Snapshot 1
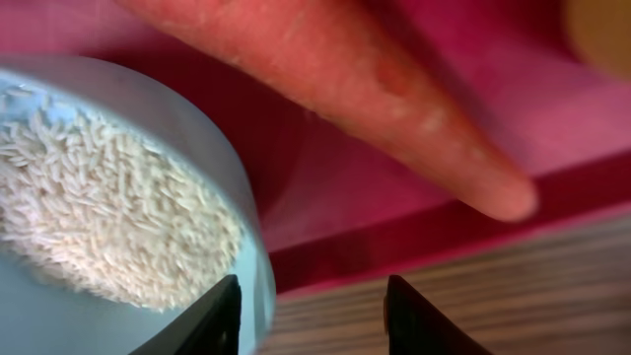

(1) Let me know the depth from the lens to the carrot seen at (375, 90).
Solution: 3.1 in
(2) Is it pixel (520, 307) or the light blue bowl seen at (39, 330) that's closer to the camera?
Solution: the light blue bowl seen at (39, 330)
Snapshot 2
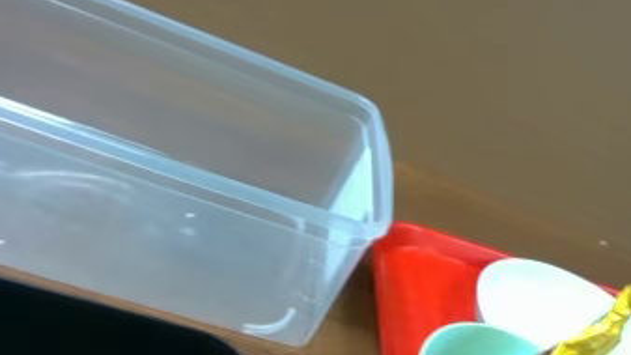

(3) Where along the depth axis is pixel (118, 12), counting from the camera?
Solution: 16.8 in
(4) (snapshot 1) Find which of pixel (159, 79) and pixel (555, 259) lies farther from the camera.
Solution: pixel (555, 259)
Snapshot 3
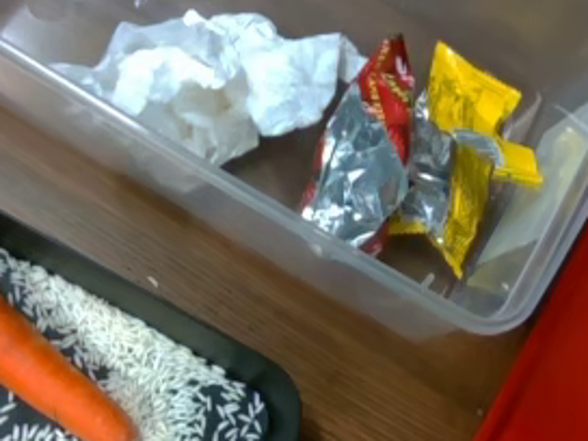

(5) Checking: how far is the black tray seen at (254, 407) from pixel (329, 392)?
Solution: 1.4 in
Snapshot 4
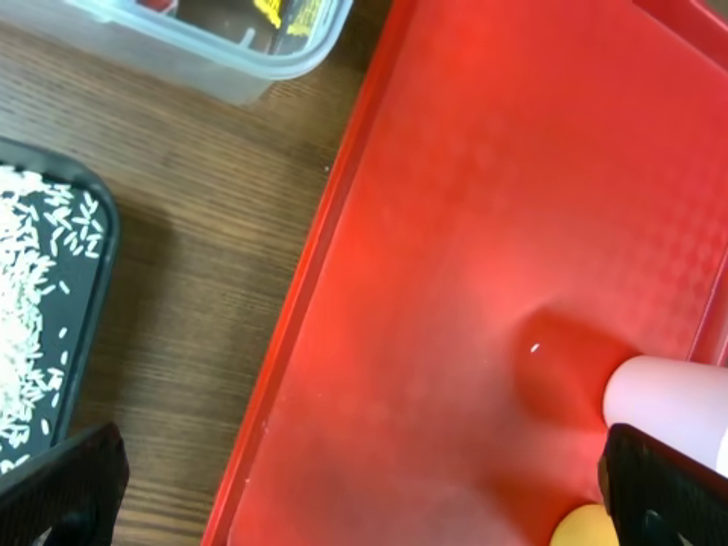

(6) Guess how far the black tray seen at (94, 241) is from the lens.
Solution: 8.3 in
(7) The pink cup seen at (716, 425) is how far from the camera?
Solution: 9.4 in
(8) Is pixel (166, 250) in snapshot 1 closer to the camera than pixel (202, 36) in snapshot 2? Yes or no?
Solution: yes
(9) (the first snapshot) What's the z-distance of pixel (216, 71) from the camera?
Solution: 4.1 in
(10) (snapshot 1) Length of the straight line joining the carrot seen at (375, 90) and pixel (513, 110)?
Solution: 2.3 in
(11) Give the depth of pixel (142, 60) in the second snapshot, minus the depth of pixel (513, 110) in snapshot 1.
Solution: 13.1 in
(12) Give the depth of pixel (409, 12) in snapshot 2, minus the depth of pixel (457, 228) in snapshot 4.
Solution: 11.8 in
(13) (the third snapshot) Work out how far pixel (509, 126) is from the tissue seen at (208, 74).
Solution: 6.5 in
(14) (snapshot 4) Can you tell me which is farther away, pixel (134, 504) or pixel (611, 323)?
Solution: pixel (611, 323)
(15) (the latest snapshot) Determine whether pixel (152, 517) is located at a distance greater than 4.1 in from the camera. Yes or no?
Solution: yes
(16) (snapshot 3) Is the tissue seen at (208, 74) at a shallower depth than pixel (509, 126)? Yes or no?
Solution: yes
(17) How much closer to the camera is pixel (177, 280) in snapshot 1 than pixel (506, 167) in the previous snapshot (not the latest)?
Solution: 6.4 in
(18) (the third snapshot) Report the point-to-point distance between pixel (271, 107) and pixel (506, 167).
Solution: 4.1 in
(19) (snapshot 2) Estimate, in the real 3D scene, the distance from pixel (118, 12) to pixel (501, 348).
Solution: 13.0 in
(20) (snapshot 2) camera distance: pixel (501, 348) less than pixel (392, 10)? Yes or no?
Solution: yes
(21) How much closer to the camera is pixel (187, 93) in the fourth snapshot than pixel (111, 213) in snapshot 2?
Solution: 3.2 in
